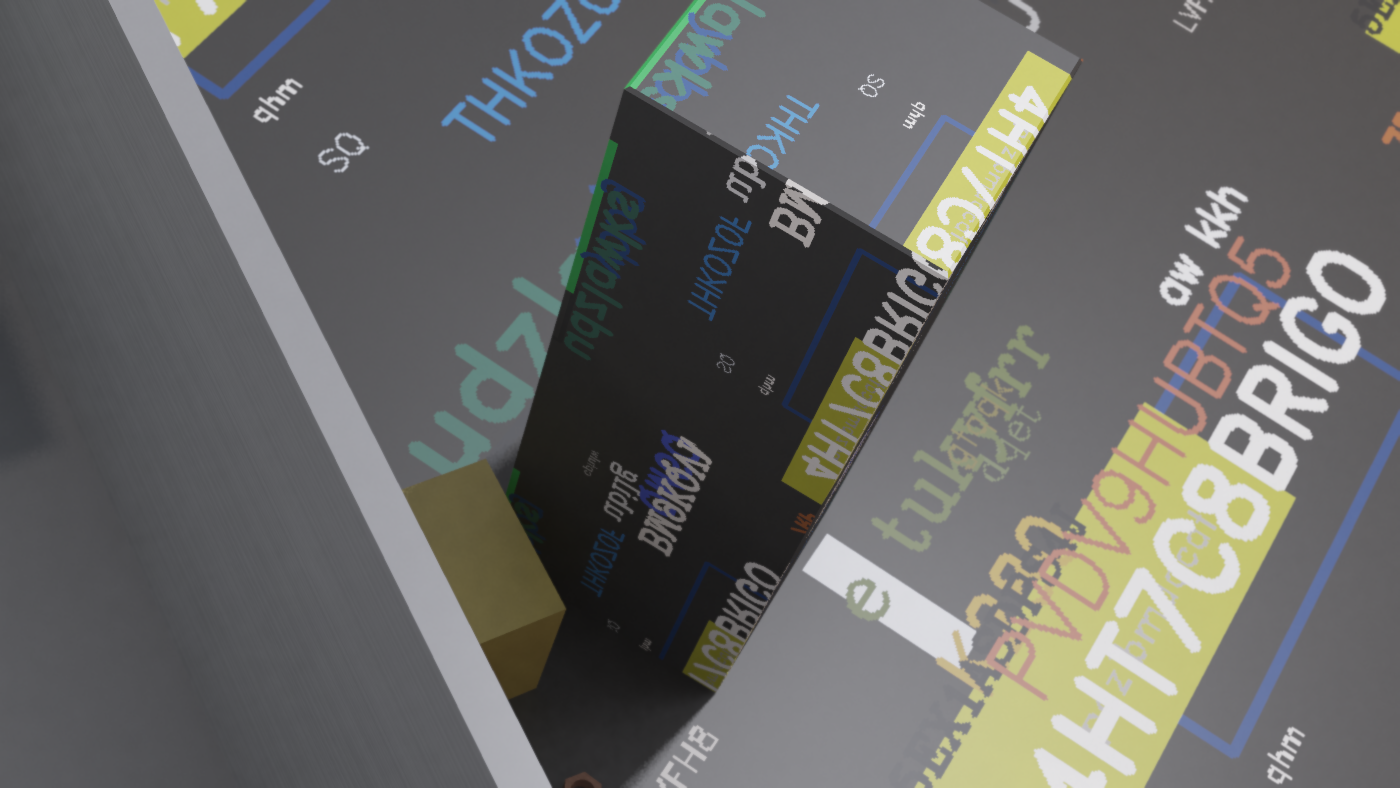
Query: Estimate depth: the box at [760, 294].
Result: 45.5 cm.
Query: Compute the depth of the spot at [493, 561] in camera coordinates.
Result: 54.6 cm.
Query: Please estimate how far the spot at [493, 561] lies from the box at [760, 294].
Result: 12.8 cm.
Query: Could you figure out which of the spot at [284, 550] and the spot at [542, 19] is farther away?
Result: The spot at [542, 19].
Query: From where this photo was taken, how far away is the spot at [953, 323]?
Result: 67.9 cm.
